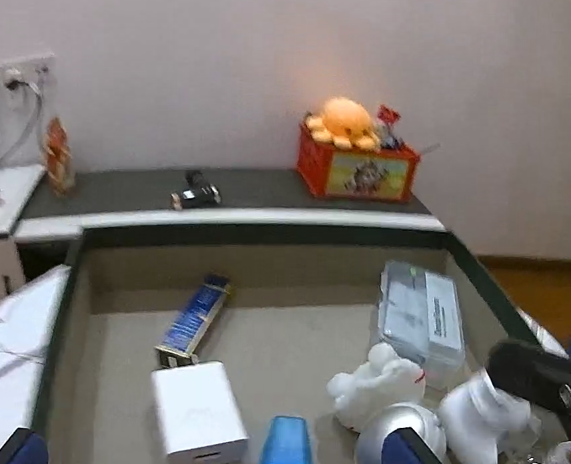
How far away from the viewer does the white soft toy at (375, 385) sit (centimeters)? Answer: 18.3 centimeters
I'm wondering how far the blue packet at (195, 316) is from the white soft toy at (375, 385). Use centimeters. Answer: 11.8 centimeters
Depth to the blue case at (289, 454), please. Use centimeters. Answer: 17.1 centimeters
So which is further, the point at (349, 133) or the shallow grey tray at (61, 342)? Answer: The point at (349, 133)
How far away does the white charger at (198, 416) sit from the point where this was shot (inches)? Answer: 6.9 inches
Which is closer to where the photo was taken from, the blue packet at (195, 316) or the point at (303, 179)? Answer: The blue packet at (195, 316)
